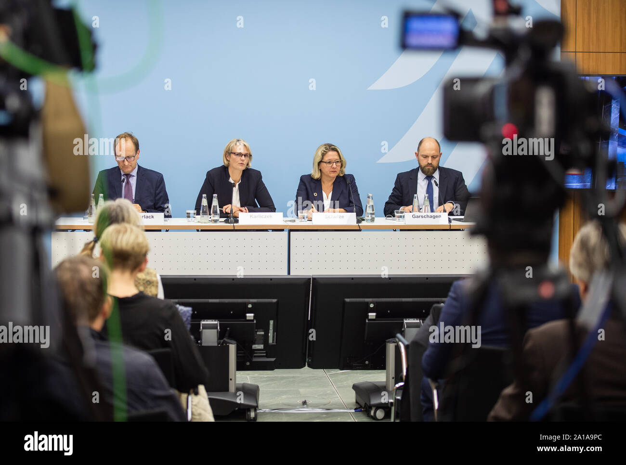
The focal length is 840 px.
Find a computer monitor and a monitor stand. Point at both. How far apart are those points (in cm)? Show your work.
Computer monitor: pixel (352, 315), depth ≈ 397.0 cm
Monitor stand: pixel (379, 389), depth ≈ 448.7 cm
Offset across the image ≈ 47.9 cm
Depth offset = 448.7 - 397.0 = 51.7 cm
Total distance = sqrt(offset across the image^2 + depth offset^2) = sqrt(47.9^2 + 51.7^2) = 70.5 cm
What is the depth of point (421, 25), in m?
2.558
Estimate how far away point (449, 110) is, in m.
2.608
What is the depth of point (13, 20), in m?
2.541
